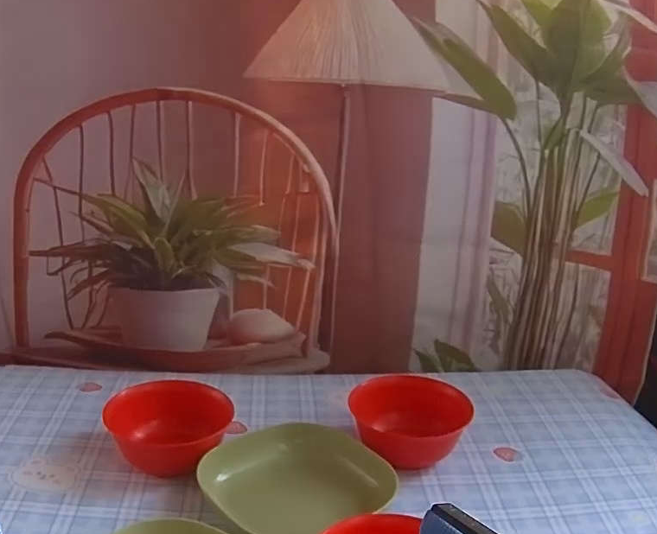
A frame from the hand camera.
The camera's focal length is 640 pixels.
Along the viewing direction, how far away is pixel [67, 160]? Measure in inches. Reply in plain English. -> In this image, the depth of pixel [67, 160] is roughly 28.9 in.
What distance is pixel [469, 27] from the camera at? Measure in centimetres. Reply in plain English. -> The distance between the lens and pixel [469, 27] is 74.2 cm.
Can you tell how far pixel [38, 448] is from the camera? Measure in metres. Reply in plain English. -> Pixel [38, 448] lies at roughly 0.550 m from the camera.
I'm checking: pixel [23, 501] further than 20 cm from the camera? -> Yes.
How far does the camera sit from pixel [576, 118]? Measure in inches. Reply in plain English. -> Pixel [576, 118] is at a depth of 31.1 in.
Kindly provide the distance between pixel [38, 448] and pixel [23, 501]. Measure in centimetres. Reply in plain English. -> The estimated distance from pixel [23, 501] to pixel [38, 448] is 8.5 cm.
